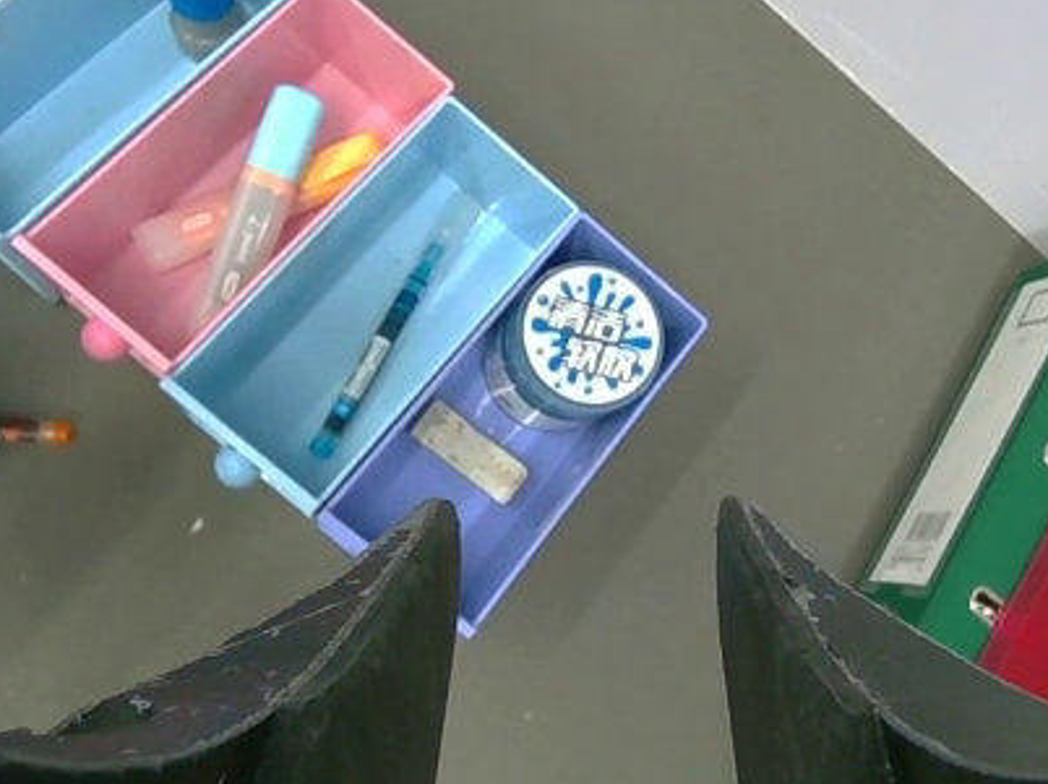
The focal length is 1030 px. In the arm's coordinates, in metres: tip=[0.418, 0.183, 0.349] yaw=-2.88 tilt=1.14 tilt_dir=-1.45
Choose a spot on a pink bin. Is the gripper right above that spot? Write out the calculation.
Pink bin: pixel (327, 45)
Where the gripper would land: (386, 597)
Error right in the image ≈ -0.044 m
Error up in the image ≈ 0.250 m
Image right, in the arm's axes = (cos(yaw), sin(yaw)) = (cos(-2.88), sin(-2.88)) = (-0.966, -0.259)
Image up, in the arm's axes = (-sin(yaw), cos(yaw)) = (0.259, -0.966)
Move = error right * image right + error up * image up = -0.044 * (-0.966, -0.259) + 0.250 * (0.259, -0.966) = (0.107, -0.230) m
Target = tip + move = (0.418, 0.183) + (0.107, -0.230) = (0.525, -0.047) m
Length of the move = sqrt(0.107^2 + (-0.230)^2) = 0.254 m
Lined up (within 0.02 m)? 0.254 >= 0.02, so no
